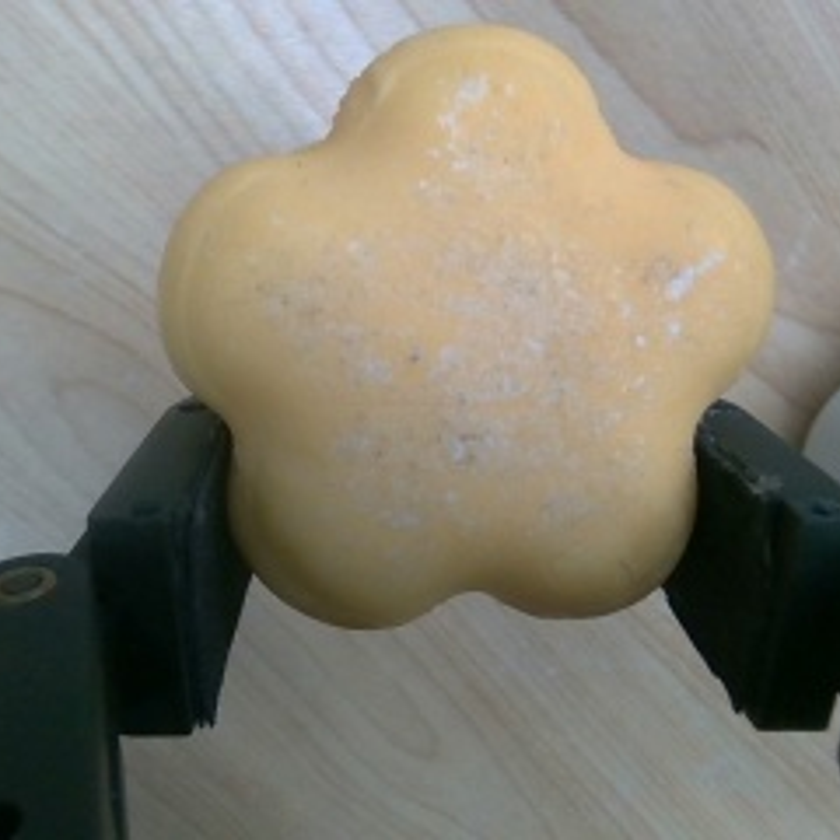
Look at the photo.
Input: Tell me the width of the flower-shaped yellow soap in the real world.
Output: 2.4 in
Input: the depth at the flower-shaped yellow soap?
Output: 2.8 in
